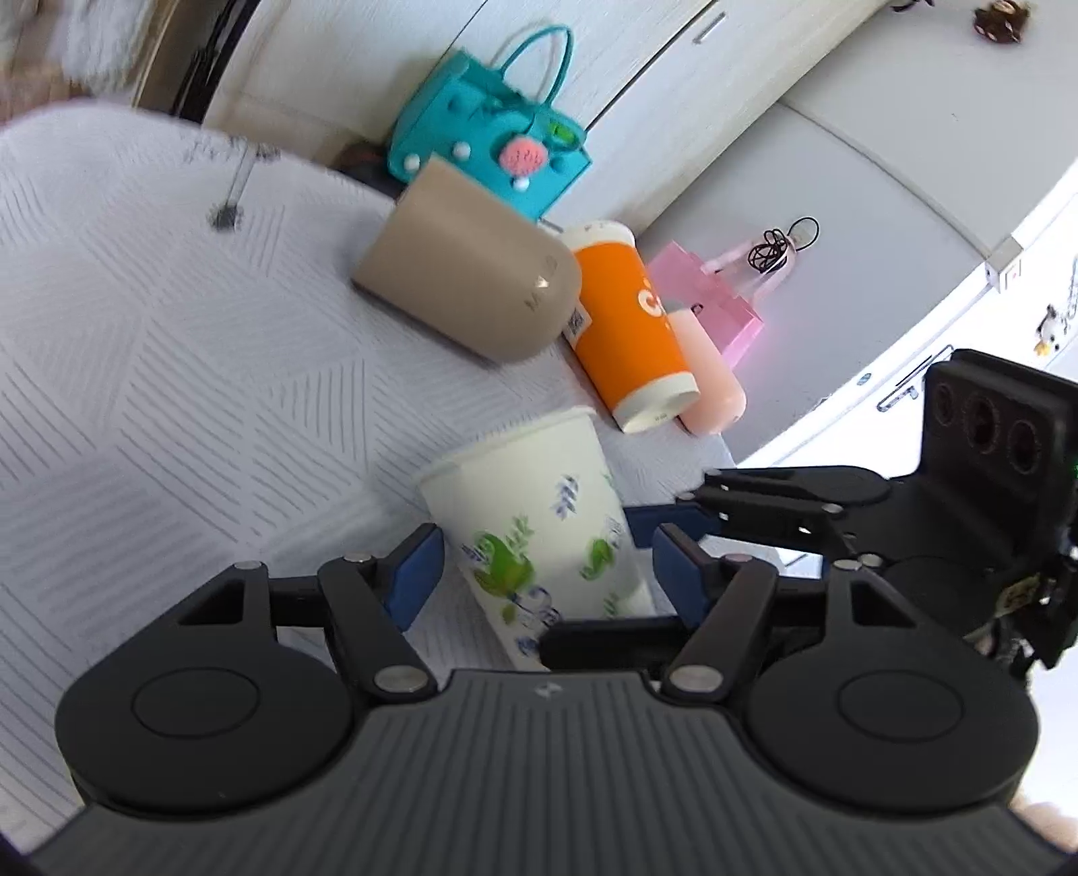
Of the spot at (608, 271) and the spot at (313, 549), the spot at (608, 271) is higher.
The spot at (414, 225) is 2 inches above the work surface.
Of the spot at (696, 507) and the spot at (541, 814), the spot at (541, 814) is higher.
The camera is 6 inches above the work surface.
